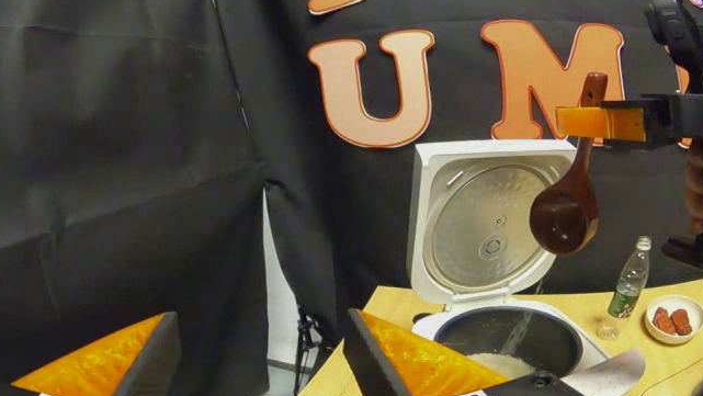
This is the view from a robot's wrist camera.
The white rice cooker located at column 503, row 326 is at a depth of 47.8 cm.
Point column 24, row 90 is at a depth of 34.7 cm.
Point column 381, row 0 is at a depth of 77.1 cm.
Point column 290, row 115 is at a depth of 102.7 cm.
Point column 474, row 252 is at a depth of 46.7 cm.
